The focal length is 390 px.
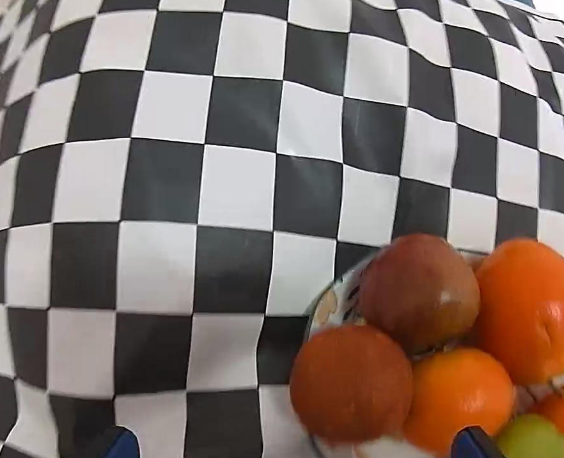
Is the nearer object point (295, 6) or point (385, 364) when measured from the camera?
point (385, 364)

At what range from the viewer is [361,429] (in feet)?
0.489

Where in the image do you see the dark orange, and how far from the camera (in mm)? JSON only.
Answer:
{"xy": [350, 384], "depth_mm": 149}

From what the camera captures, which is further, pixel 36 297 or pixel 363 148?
pixel 363 148

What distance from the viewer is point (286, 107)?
0.700ft

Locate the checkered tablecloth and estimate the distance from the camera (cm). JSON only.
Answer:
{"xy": [188, 150], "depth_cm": 19.8}

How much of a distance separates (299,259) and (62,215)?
12.7 cm

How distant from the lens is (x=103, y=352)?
0.172 m

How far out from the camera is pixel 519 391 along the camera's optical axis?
191 mm

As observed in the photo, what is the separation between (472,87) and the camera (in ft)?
0.777

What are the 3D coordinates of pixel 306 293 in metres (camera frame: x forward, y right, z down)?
(0.206, 0.013, 0.034)

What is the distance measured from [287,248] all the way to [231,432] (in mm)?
99

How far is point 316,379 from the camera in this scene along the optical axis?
0.153 metres

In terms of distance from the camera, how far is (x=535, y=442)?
138 mm

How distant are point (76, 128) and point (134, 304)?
0.332ft

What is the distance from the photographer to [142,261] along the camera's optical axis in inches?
7.21

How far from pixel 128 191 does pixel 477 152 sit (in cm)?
21.3

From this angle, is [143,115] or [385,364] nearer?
[385,364]

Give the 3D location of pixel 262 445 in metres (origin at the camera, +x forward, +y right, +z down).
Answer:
(0.175, -0.010, 0.107)

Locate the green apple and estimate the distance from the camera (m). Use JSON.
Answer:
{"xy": [536, 453], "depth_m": 0.135}
